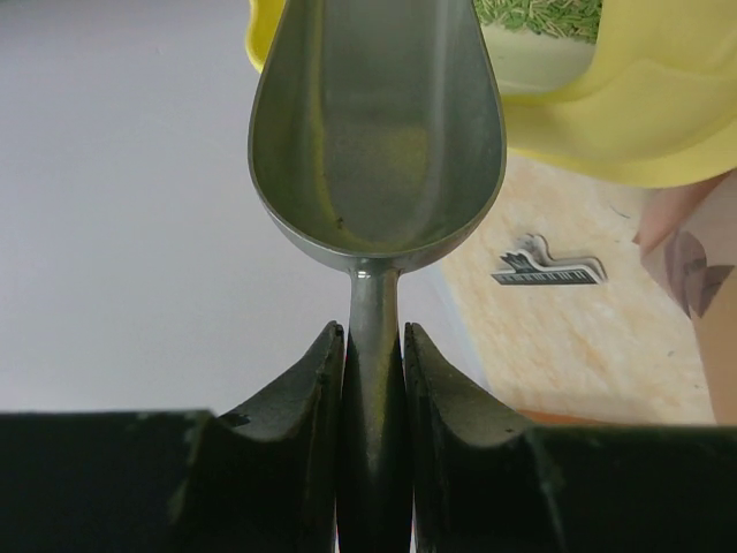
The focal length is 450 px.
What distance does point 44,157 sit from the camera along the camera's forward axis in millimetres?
527

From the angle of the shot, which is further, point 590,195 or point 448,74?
point 590,195

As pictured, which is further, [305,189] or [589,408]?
[589,408]

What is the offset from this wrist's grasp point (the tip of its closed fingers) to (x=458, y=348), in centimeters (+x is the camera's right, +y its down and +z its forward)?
(12.3, 8.5, 50.9)

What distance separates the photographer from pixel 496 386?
62.0 centimetres

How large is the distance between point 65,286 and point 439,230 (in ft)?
1.80

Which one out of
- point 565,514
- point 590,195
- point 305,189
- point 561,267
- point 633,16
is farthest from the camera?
point 561,267

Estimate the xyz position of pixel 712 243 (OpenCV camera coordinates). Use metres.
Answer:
(0.130, -0.013, 0.171)

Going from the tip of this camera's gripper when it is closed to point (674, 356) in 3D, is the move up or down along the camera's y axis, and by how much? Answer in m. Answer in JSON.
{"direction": "down", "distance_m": 0.034}

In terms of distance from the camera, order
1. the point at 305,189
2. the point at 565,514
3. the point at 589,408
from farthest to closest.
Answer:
the point at 589,408 > the point at 305,189 > the point at 565,514

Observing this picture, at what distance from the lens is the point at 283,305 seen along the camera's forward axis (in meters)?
0.60

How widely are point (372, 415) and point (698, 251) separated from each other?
15.4cm

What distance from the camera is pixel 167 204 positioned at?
56.5 centimetres

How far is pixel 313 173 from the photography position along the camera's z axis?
17.2 cm

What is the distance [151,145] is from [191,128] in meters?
0.05

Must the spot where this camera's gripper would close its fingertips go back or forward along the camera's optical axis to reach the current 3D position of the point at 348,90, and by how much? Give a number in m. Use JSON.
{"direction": "forward", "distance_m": 0.030}

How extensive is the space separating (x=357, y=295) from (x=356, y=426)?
0.125ft

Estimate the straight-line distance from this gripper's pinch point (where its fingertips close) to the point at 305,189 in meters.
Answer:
0.06

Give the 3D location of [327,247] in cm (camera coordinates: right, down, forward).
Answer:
(-1.4, -0.9, 13.0)

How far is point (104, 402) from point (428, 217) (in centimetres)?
55.5

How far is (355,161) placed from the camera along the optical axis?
0.17 metres

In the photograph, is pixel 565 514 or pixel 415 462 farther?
pixel 415 462

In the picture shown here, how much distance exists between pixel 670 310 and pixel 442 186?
8.10 inches

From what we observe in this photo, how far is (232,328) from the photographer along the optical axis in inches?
23.23

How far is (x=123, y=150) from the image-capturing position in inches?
21.65

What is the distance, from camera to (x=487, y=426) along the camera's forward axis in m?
0.07

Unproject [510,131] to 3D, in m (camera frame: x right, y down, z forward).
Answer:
(0.055, -0.059, 0.181)
